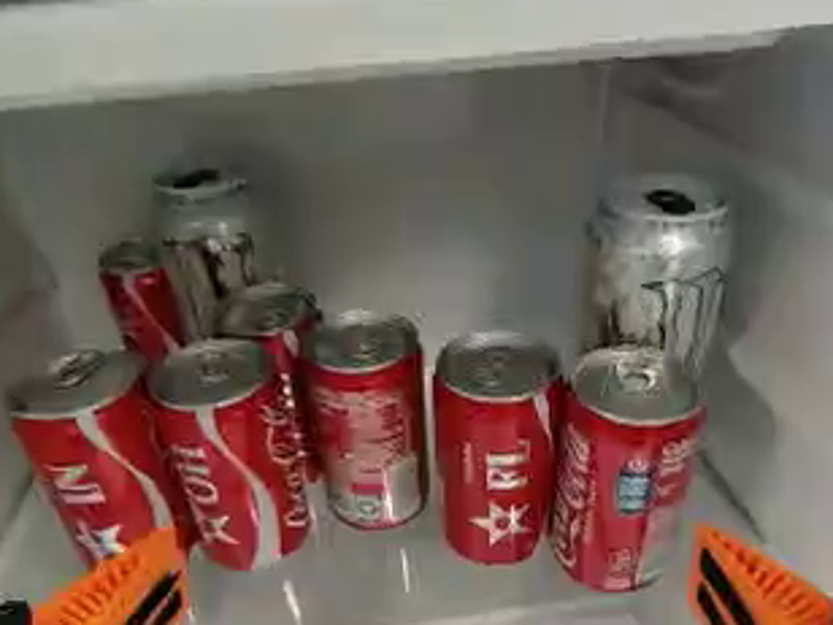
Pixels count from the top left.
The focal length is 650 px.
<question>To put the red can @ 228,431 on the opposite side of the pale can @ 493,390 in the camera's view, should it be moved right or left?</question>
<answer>Right.</answer>
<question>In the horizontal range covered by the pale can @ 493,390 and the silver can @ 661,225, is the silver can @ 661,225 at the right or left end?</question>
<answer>Right.</answer>
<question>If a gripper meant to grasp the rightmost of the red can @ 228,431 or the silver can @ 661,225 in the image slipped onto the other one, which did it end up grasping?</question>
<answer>The red can.</answer>
